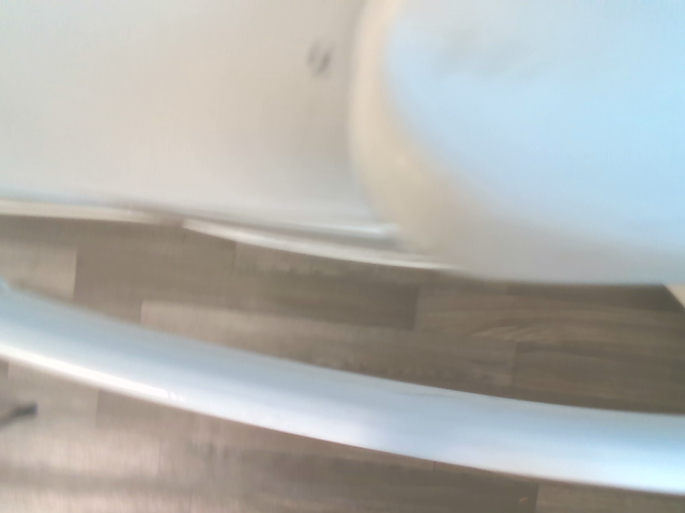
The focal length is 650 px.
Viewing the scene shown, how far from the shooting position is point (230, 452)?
0.960 meters

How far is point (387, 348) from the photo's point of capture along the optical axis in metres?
0.948

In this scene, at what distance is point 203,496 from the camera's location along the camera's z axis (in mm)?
962

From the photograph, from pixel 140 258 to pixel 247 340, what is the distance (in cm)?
20.0

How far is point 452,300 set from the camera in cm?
94.2

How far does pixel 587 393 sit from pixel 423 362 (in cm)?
23.6

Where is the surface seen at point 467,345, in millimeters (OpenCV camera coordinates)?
(179, 139, 943)

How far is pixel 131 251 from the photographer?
0.963 meters

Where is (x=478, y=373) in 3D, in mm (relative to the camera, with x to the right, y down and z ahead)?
(196, 179, 943)

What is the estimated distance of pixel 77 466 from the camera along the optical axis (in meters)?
0.972

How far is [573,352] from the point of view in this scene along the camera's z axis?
936 mm

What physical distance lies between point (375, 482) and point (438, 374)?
182 millimetres

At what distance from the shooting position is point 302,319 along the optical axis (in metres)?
0.953

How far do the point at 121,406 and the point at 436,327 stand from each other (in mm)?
479

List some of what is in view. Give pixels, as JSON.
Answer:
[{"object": "blurred white handle", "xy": [321, 400]}]
